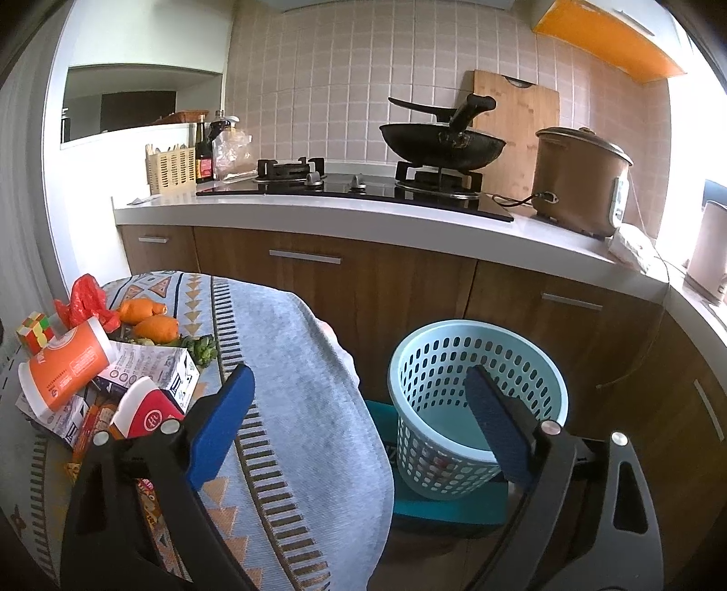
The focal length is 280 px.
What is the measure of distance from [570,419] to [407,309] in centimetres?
53.4

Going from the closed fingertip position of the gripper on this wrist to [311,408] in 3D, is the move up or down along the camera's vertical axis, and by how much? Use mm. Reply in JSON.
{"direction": "down", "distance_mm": 67}

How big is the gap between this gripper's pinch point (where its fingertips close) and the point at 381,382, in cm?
50.0

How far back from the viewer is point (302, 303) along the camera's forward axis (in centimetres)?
37.6

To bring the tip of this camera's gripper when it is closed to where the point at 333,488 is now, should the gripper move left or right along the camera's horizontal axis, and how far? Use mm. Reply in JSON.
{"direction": "left", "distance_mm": 23}

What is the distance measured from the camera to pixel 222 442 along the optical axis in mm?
78

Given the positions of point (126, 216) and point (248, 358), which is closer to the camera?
point (248, 358)

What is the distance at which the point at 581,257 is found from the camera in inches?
13.60

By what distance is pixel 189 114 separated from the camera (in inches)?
30.94

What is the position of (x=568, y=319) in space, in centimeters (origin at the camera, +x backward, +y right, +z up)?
(-41.7, 38.4, -4.3)

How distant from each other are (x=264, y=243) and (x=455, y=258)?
34.7 cm

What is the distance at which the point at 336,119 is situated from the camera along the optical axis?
2.838 feet

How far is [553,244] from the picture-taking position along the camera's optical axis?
14.11 inches

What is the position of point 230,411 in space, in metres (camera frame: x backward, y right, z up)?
(-0.087, -0.047, -0.041)

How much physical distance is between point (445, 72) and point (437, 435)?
1.019m

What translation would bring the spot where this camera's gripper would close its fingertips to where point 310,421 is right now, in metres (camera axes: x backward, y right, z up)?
(-0.101, -0.048, -0.075)

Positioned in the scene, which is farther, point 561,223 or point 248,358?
point 561,223

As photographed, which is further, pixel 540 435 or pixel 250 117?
pixel 250 117

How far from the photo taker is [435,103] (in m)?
0.757

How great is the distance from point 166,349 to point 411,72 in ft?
3.340

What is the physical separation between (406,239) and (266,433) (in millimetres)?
331

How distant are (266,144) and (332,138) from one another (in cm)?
28.7

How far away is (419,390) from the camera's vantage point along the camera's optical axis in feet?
1.585

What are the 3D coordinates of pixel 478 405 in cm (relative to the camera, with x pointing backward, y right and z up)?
(-9.6, 4.5, -4.2)

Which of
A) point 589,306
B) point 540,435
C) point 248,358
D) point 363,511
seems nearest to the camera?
point 540,435

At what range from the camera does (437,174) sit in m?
0.620

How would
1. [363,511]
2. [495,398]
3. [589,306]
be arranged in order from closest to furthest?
1. [495,398]
2. [363,511]
3. [589,306]
